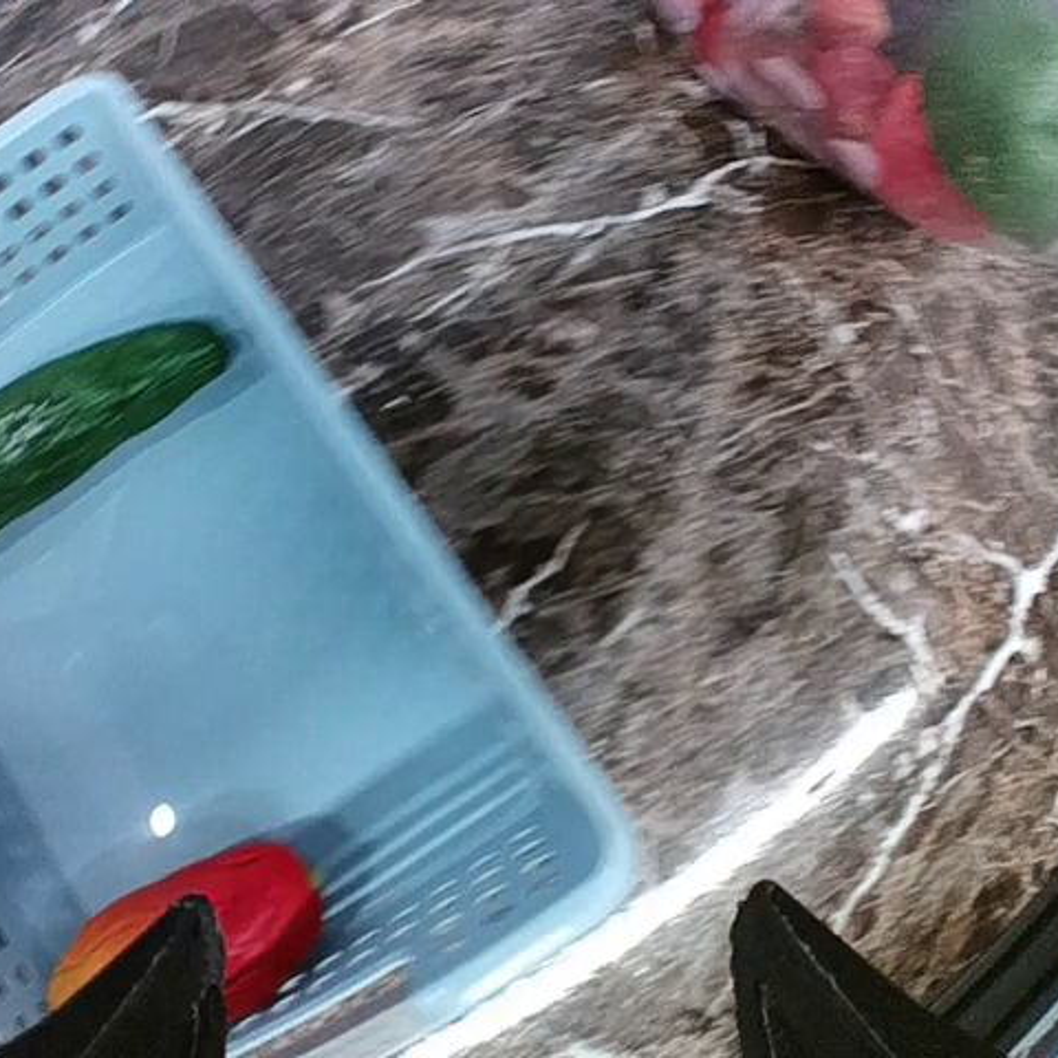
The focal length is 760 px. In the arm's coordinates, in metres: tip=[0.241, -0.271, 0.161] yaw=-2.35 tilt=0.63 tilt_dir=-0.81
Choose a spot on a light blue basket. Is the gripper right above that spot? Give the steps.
Light blue basket: pixel (234, 633)
Spot straight below the gripper: (467, 793)
Gap right in the picture ≈ -0.077 m
Gap up in the picture ≈ 0.053 m
Picture right, in the arm's axes = (cos(yaw), sin(yaw)) = (cos(-2.35), sin(-2.35)) = (-0.703, -0.711)
Picture up, in the arm's axes = (-sin(yaw), cos(yaw)) = (0.711, -0.703)
Move = gap right * picture right + gap up * picture up = -0.077 * (-0.703, -0.711) + 0.053 * (0.711, -0.703) = (0.092, 0.017) m
Target = tip + move = (0.241, -0.271) + (0.092, 0.017) = (0.333, -0.254) m
Distance to move = sqrt(0.092^2 + 0.017^2) = 0.094 m
Lined up (within 0.02 m)? 0.094 >= 0.02, so no
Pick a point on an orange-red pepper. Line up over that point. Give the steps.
Orange-red pepper: pixel (258, 887)
Spot straight below the gripper: (467, 793)
Gap right in the picture ≈ -0.060 m
Gap up in the picture ≈ -0.024 m
Picture right, in the arm's axes = (cos(yaw), sin(yaw)) = (cos(-2.35), sin(-2.35)) = (-0.703, -0.711)
Picture up, in the arm's axes = (-sin(yaw), cos(yaw)) = (0.711, -0.703)
Move = gap right * picture right + gap up * picture up = -0.060 * (-0.703, -0.711) + (-0.024) * (0.711, -0.703) = (0.025, 0.060) m
Target = tip + move = (0.241, -0.271) + (0.025, 0.060) = (0.266, -0.211) m
Distance to move = sqrt(0.025^2 + 0.060^2) = 0.065 m
Already lined up (within 0.02 m)? 0.065 >= 0.02, so no
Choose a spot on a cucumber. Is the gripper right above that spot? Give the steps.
Cucumber: pixel (29, 439)
Spot straight below the gripper: (467, 793)
Gap right in the picture ≈ -0.147 m
Gap up in the picture ≈ 0.113 m
Picture right, in the arm's axes = (cos(yaw), sin(yaw)) = (cos(-2.35), sin(-2.35)) = (-0.703, -0.711)
Picture up, in the arm's axes = (-sin(yaw), cos(yaw)) = (0.711, -0.703)
Move = gap right * picture right + gap up * picture up = -0.147 * (-0.703, -0.711) + 0.113 * (0.711, -0.703) = (0.184, 0.025) m
Target = tip + move = (0.241, -0.271) + (0.184, 0.025) = (0.425, -0.246) m
Distance to move = sqrt(0.184^2 + 0.025^2) = 0.186 m
Lined up (within 0.02 m)? 0.186 >= 0.02, so no
